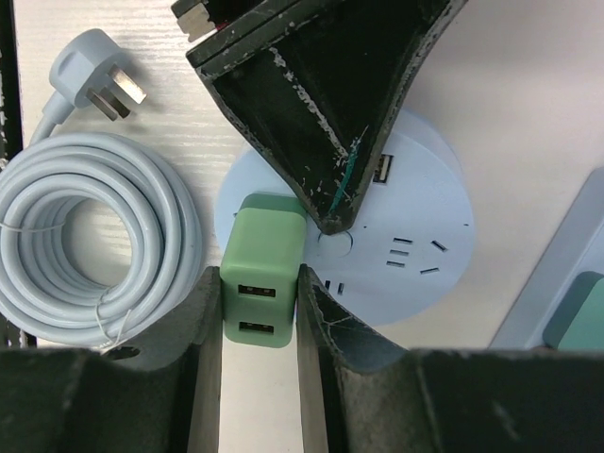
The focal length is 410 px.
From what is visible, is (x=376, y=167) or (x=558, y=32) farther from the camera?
(x=558, y=32)

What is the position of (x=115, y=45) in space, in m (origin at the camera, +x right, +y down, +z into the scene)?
(-0.090, -0.087, 0.188)

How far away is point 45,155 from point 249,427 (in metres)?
0.19

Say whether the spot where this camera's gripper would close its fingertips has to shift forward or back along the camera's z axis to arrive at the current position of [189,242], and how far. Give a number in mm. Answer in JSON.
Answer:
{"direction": "forward", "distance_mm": 61}

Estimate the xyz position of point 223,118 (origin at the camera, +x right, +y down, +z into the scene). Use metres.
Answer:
(-0.042, -0.057, 0.212)

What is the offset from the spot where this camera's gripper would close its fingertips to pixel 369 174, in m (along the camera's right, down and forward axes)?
(0.038, -0.035, -0.006)

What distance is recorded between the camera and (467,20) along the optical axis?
20.8 cm

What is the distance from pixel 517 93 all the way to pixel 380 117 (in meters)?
0.12

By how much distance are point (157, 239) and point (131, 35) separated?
106mm

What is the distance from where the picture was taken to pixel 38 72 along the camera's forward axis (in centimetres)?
20.2

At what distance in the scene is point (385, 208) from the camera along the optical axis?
0.533 feet

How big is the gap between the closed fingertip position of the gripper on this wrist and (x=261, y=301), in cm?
1.8

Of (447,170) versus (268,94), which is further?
(447,170)

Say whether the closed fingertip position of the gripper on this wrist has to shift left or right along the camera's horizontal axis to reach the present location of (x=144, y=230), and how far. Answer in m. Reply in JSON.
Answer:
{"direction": "left", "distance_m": 0.063}

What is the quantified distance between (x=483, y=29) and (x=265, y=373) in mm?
217

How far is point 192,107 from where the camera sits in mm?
210

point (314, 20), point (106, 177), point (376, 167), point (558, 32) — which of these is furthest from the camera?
point (558, 32)

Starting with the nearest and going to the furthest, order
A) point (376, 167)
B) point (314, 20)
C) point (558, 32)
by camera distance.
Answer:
point (314, 20)
point (376, 167)
point (558, 32)

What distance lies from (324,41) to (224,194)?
0.07 m

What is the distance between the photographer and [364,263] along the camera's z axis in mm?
172

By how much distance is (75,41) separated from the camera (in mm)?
179

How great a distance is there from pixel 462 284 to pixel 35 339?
0.824 ft

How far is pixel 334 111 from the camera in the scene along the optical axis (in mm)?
130

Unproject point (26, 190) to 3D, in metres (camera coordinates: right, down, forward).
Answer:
(-0.134, -0.018, 0.186)

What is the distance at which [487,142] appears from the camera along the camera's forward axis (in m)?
0.22

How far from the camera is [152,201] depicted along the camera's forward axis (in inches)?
7.89
